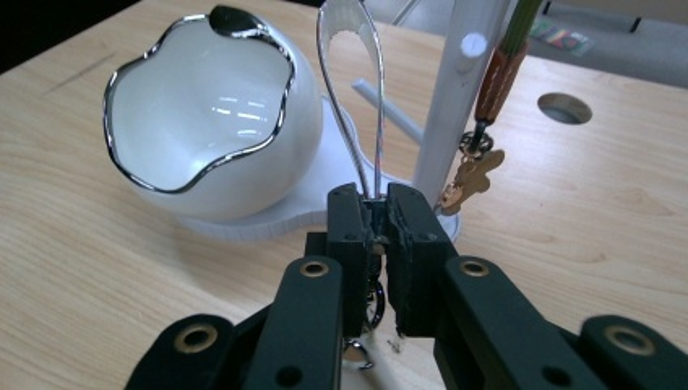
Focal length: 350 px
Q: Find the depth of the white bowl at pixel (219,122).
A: 26.4 cm, roughly.
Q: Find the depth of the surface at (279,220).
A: 24.2 cm, roughly.
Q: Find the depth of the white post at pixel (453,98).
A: 15.9 cm, roughly.
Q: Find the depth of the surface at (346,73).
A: 37.8 cm, roughly.
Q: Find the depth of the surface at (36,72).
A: 38.0 cm, roughly.
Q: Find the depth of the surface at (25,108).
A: 34.2 cm, roughly.
